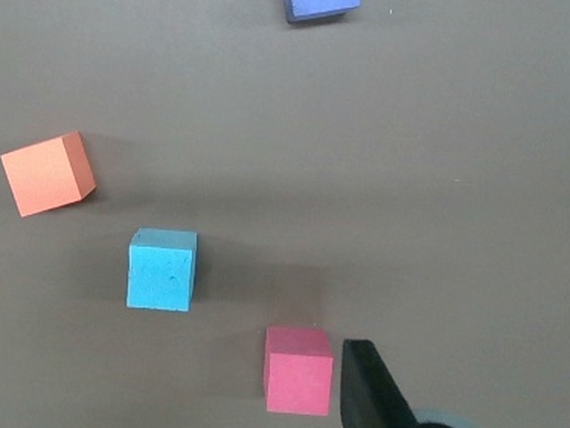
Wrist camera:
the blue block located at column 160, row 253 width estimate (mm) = 59
